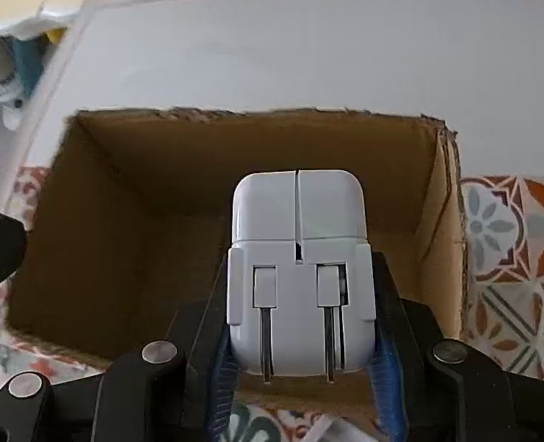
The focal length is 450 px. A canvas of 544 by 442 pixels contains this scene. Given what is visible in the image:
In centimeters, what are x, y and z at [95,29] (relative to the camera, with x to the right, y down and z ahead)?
(-24.6, -25.1, 54.2)

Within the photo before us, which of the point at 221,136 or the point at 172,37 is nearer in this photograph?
the point at 221,136

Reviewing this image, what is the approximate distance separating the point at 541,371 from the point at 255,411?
0.217 metres

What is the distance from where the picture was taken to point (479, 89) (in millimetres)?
396

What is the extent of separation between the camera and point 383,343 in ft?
0.268

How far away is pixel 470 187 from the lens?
1.179ft

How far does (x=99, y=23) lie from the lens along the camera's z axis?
543mm

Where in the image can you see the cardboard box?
(121, 235)

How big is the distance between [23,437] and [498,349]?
12.89 inches

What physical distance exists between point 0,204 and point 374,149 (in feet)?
1.366

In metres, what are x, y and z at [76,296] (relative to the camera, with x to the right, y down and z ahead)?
(-0.135, 0.056, 0.292)

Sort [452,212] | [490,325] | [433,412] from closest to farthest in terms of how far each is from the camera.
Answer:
[433,412], [452,212], [490,325]

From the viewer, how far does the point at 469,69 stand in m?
0.408

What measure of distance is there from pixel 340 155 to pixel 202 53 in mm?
299

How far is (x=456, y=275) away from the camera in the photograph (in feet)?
0.613

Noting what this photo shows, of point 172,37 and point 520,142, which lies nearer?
point 520,142

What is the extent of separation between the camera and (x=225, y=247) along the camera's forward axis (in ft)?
1.162

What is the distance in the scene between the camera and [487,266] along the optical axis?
330 mm
